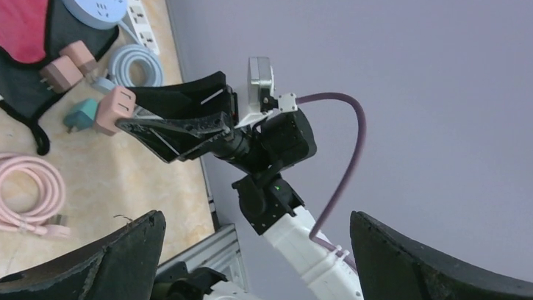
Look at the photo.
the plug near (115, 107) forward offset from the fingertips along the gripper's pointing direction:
18.8 centimetres
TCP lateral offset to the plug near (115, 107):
14.9 centimetres left
